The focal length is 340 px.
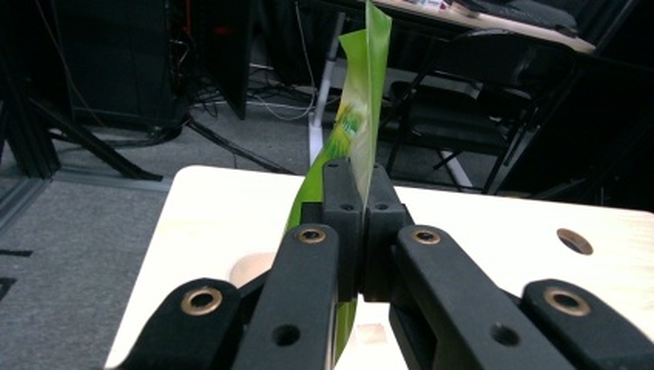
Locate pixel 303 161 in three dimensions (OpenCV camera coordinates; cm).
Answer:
(-10.9, -11.1, 153.3)

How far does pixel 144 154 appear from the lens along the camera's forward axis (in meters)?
1.354

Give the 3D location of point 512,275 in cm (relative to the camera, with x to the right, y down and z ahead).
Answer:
(22.3, 10.8, 39.8)

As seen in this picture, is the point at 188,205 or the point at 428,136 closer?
the point at 188,205

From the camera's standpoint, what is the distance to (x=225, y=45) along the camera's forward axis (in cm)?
155.2

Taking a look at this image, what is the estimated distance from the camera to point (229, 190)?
40.8cm

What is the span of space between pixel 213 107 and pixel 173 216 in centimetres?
149.2

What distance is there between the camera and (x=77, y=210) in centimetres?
108.7

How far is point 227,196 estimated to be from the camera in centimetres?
40.0

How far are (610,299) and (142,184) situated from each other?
1.316 metres

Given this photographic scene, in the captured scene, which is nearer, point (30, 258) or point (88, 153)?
point (30, 258)

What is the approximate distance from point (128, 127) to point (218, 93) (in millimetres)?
520

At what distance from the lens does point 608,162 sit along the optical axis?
120.8 centimetres

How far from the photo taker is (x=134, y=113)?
134.9 centimetres

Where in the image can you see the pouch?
(355, 100)

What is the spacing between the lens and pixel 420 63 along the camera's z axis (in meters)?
1.519

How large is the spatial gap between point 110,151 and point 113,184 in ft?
0.384

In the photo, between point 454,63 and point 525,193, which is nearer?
point 454,63
